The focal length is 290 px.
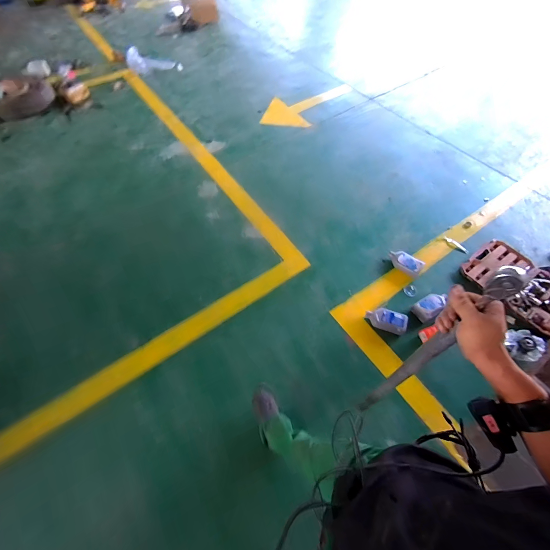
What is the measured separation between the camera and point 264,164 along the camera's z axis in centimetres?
228.7

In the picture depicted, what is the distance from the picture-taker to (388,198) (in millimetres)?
1944

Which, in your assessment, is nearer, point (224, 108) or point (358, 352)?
point (358, 352)

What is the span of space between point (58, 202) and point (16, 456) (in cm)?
156.5

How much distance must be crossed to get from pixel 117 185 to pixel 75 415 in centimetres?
153.7

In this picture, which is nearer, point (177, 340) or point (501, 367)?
point (501, 367)

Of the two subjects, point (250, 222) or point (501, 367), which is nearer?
point (501, 367)

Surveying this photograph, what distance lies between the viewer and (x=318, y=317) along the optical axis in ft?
5.107

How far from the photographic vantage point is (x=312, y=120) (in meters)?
2.385

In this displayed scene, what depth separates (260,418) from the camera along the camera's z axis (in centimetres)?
123.4

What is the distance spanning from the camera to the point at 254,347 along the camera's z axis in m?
1.486

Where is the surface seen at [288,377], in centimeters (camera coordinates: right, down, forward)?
(6.9, 51.5, 142.5)

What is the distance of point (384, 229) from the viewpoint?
6.094 feet

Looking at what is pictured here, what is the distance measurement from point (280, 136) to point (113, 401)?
2.164m

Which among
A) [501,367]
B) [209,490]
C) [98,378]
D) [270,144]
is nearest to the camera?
[501,367]

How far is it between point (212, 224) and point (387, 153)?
141.0 centimetres

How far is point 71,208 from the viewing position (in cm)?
204.4

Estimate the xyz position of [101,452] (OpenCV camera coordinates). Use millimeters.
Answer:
(-806, 827, 1342)

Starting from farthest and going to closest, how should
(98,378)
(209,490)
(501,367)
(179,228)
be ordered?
1. (179,228)
2. (98,378)
3. (209,490)
4. (501,367)

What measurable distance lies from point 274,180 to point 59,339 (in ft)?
5.631

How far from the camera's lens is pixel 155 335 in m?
1.523

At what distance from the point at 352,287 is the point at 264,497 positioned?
1103mm

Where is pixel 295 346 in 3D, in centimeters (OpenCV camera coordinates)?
(11.1, 37.5, 149.4)
